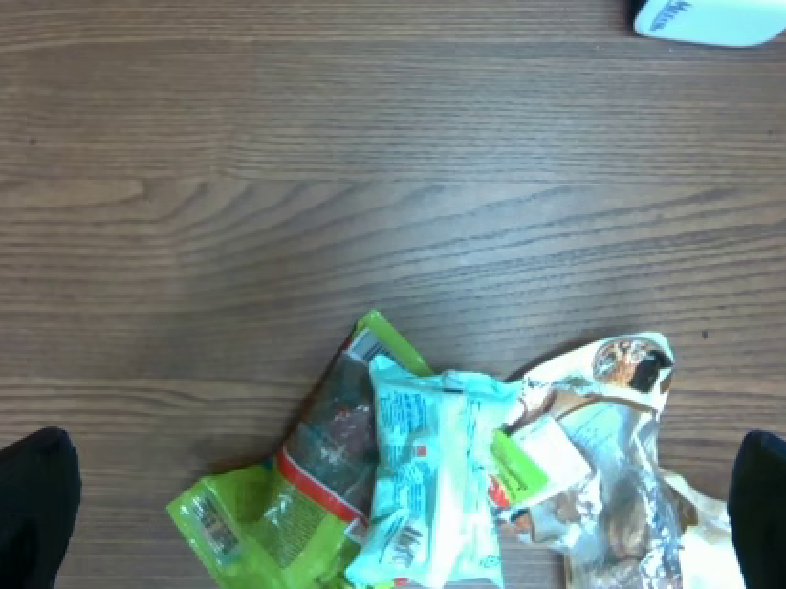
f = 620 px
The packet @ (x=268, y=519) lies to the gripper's left.
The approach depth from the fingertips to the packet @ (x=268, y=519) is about 16.4cm.
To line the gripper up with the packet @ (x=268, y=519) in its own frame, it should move 6.9cm to the left and 20.6cm down.
